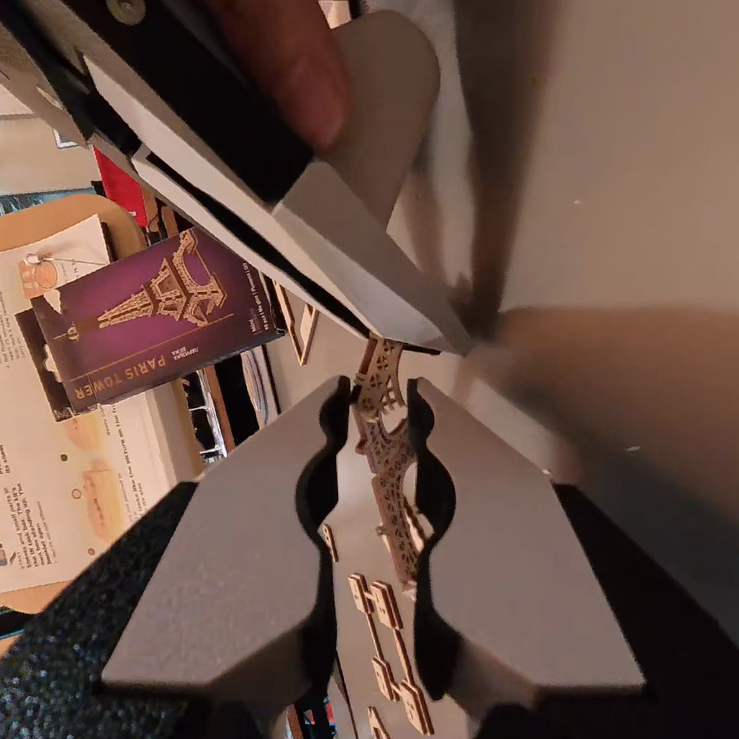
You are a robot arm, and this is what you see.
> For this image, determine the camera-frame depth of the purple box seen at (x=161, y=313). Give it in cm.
About 39.7 cm.
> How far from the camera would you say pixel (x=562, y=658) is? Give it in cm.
The depth is 6.2 cm.
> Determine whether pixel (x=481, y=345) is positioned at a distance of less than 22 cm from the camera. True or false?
true
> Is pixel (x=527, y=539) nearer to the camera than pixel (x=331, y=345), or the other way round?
Going with pixel (x=527, y=539).
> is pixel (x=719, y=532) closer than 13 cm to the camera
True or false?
true
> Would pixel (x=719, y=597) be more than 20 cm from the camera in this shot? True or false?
false
